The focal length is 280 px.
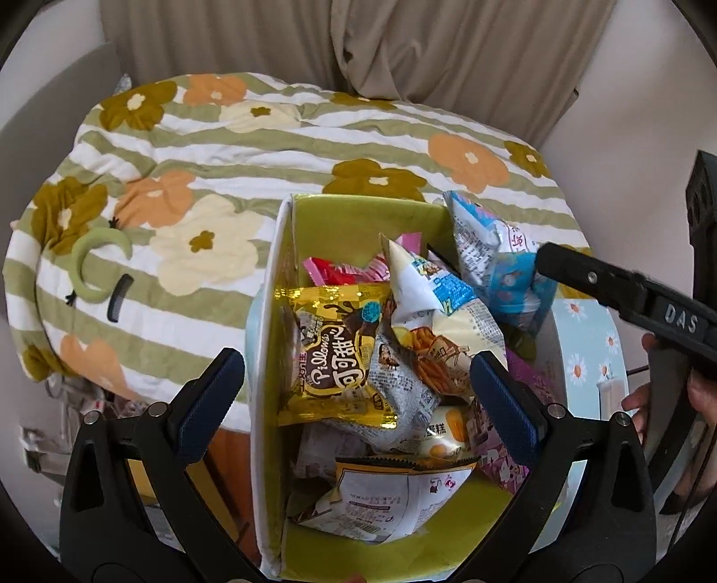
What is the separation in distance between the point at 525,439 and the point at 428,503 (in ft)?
0.40

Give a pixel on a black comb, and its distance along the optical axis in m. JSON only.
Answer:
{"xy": [120, 298], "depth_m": 0.429}

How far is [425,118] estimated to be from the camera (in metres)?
0.91

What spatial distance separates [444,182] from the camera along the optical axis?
73.5 cm

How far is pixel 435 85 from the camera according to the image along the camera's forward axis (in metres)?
0.97

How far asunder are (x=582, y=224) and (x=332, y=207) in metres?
1.18

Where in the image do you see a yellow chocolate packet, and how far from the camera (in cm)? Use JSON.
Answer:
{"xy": [336, 354], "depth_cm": 19.5}

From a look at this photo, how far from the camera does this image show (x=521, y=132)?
1091 mm

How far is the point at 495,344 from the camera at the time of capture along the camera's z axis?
0.521 feet

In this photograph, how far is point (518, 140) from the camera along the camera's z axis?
1039mm

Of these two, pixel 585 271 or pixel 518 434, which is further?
pixel 585 271

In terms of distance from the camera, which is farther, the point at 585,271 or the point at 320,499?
the point at 320,499

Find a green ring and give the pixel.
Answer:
(93,265)

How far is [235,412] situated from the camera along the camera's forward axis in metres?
0.42

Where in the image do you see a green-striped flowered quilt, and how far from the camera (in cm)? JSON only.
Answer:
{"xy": [268, 148], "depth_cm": 66.6}

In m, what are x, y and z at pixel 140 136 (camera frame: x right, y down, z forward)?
(-0.659, -0.422, 0.556)

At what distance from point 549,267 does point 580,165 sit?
1242mm

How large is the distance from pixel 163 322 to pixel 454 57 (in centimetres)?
134.5

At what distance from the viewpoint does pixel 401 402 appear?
0.621ft

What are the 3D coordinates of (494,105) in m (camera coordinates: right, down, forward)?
(0.655, -0.821, 1.021)

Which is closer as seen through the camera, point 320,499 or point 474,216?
point 320,499
